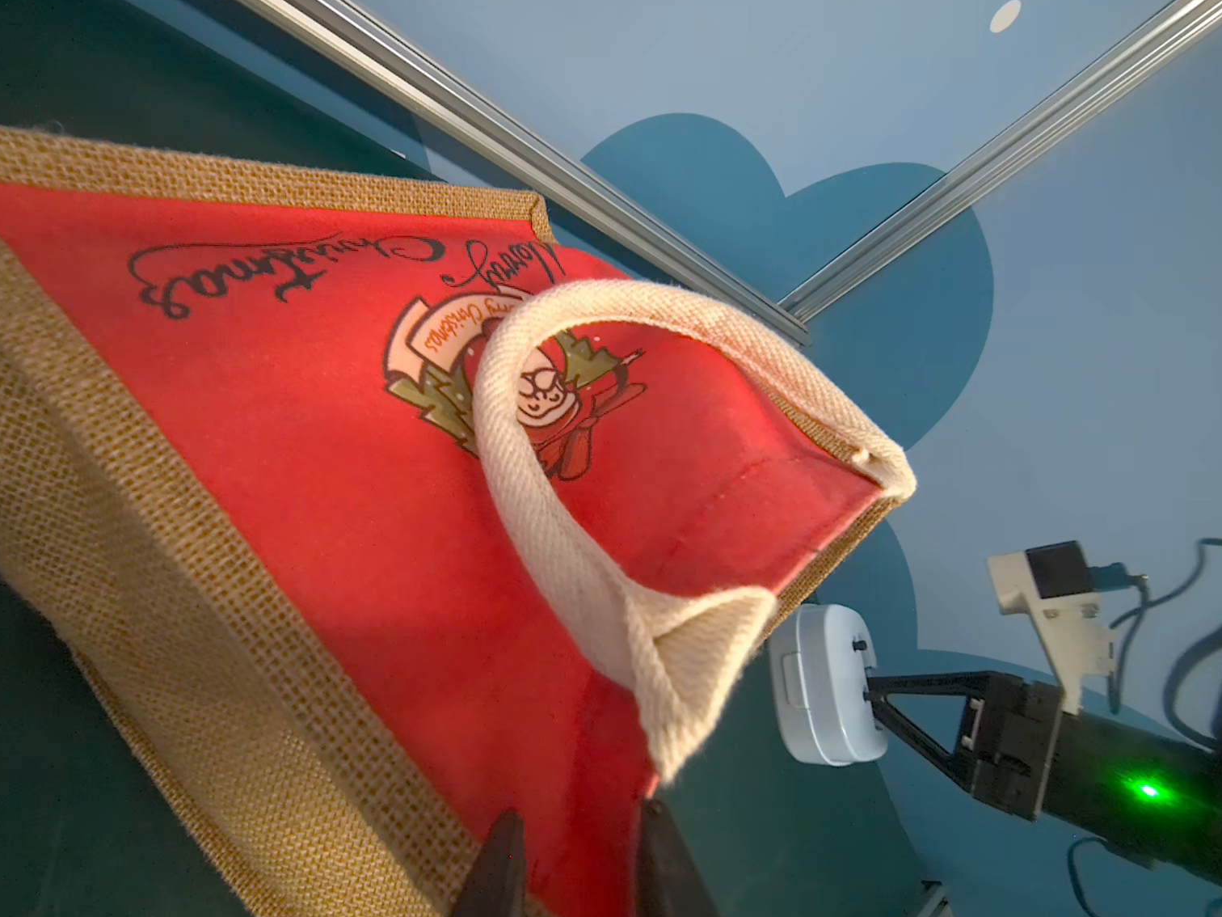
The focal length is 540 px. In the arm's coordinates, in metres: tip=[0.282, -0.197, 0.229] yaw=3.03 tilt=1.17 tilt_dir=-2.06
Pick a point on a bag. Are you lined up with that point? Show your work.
Bag: pixel (410, 571)
Spot straight below the gripper: (580, 782)
Gap right in the picture: about -0.023 m
Gap up in the picture: about 0.042 m
Picture right, in the arm's axes = (cos(yaw), sin(yaw)) = (cos(3.03), sin(3.03)) = (-0.994, 0.111)
Picture up, in the arm's axes = (-sin(yaw), cos(yaw)) = (-0.111, -0.994)
Move = gap right * picture right + gap up * picture up = -0.023 * (-0.994, 0.111) + 0.042 * (-0.111, -0.994) = (0.018, -0.044) m
Target = tip + move = (0.282, -0.197) + (0.018, -0.044) = (0.300, -0.241) m
Distance to move = sqrt(0.018^2 + (-0.044)^2) = 0.048 m
Lined up (within 0.02 m)? 0.048 >= 0.02, so no
